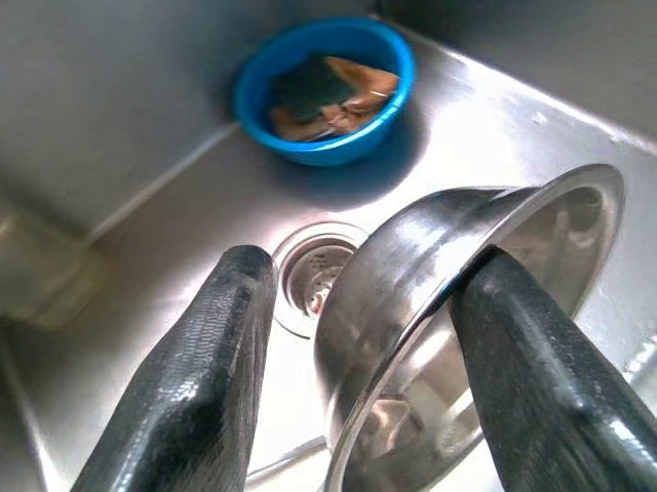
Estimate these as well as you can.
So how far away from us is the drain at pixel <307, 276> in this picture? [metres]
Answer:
Approx. 0.337 metres
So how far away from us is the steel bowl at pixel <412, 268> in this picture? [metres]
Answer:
Approx. 0.091 metres
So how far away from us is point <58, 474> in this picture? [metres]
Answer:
Approx. 0.285 metres
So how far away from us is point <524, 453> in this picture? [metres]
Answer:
Approx. 0.066 metres
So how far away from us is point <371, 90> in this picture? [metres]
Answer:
Approx. 0.351 metres
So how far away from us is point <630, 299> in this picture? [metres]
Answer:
Approx. 0.268 metres
